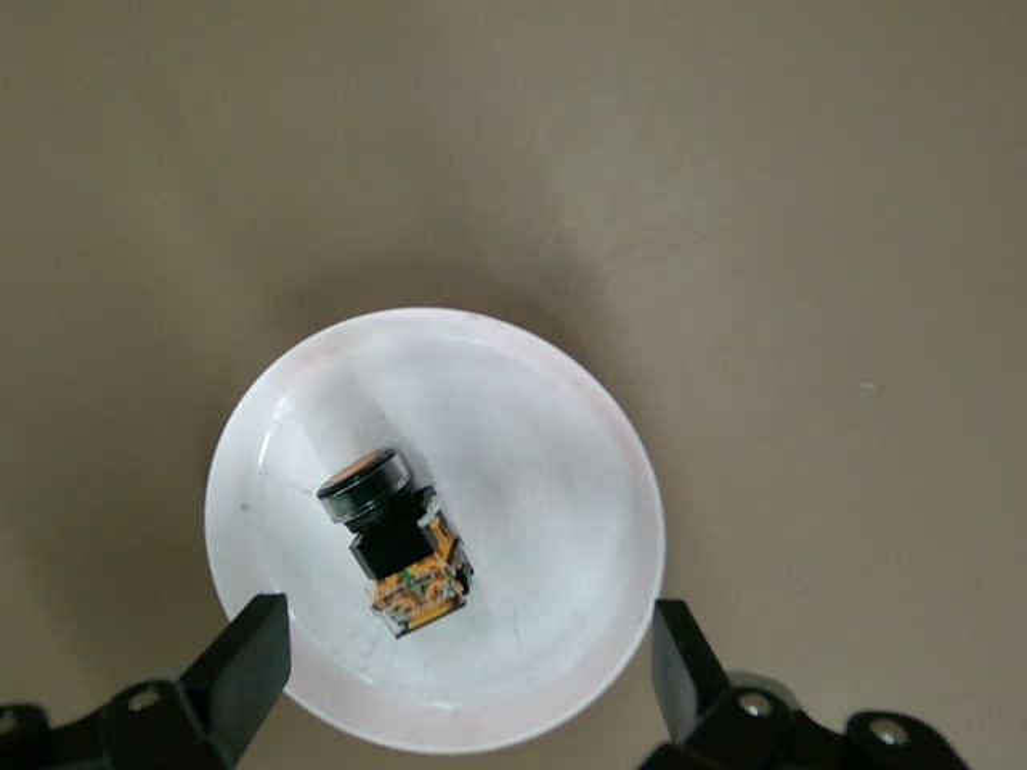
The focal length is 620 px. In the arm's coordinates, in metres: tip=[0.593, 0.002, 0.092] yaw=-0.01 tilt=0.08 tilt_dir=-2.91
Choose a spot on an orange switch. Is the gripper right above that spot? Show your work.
Orange switch: at (393, 541)
Spot straight below the gripper: (505, 506)
Offset right in the image: about -0.039 m
Offset up in the image: about -0.005 m
Image right, in the arm's axes = (cos(yaw), sin(yaw)) = (cos(-0.01), sin(-0.01)) = (1.000, -0.010)
Image up, in the arm's axes = (-sin(yaw), cos(yaw)) = (0.010, 1.000)
Move = offset right * image right + offset up * image up = -0.039 * (1.000, -0.010) + (-0.005) * (0.010, 1.000) = (-0.039, -0.005) m
New position = tip + move = (0.593, 0.002) + (-0.039, -0.005) = (0.554, -0.003) m
Length of the move = sqrt((-0.039)^2 + (-0.005)^2) = 0.039 m
Lined up (within 0.02 m)? 0.039 >= 0.02, so no
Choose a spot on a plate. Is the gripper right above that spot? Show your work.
Plate: at (546, 466)
Spot straight below the gripper: (505, 506)
Offset right in the image: about 0.017 m
Offset up in the image: about 0.017 m
Image right, in the arm's axes = (cos(yaw), sin(yaw)) = (cos(-0.01), sin(-0.01)) = (1.000, -0.010)
Image up, in the arm's axes = (-sin(yaw), cos(yaw)) = (0.010, 1.000)
Move = offset right * image right + offset up * image up = 0.017 * (1.000, -0.010) + 0.017 * (0.010, 1.000) = (0.017, 0.017) m
New position = tip + move = (0.593, 0.002) + (0.017, 0.017) = (0.610, 0.019) m
Length of the move = sqrt(0.017^2 + 0.017^2) = 0.024 m
Lined up (within 0.02 m)? 0.024 >= 0.02, so no
